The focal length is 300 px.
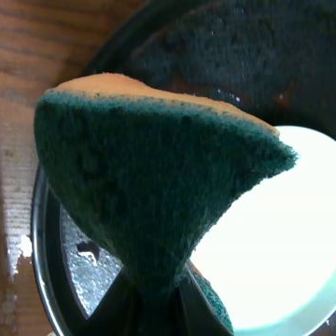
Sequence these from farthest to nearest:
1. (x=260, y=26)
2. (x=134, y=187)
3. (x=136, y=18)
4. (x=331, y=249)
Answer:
(x=331, y=249), (x=260, y=26), (x=136, y=18), (x=134, y=187)

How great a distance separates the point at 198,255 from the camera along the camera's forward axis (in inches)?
9.11

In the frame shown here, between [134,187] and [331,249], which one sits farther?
[331,249]

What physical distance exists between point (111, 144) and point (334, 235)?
0.27m

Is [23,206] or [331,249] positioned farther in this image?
[331,249]

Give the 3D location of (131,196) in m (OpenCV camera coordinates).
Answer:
(-0.009, 0.007, 0.071)

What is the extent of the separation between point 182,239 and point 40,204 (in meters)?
0.14

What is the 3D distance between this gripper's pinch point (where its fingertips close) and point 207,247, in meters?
0.14

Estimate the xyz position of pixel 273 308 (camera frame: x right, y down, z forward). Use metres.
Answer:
(0.093, 0.124, 0.270)

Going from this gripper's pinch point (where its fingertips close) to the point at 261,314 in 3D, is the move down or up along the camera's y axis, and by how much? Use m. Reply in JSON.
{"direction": "down", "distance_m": 0.093}

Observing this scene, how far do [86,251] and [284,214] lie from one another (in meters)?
0.16

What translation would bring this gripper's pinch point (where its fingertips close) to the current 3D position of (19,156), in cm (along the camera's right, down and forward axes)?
(-8.8, -4.1, 9.0)

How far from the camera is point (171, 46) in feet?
0.65

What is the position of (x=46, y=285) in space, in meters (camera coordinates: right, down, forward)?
(-0.081, 0.077, 0.195)

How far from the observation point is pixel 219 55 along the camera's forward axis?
212 millimetres

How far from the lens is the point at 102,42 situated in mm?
186

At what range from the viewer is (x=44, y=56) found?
179mm

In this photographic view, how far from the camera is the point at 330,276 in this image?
280 millimetres

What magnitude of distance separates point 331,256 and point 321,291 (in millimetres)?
34

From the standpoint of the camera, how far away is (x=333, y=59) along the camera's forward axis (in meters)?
0.24

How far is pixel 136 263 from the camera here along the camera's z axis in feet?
0.24

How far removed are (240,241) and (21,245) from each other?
6.37 inches

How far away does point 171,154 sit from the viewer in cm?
6.9

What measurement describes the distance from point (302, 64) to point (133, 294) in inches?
8.88

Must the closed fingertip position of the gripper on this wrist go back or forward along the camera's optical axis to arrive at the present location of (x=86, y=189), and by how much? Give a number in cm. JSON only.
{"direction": "back", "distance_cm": 2.1}

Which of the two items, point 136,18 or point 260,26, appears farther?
point 260,26

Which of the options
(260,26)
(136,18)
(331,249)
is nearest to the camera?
(136,18)
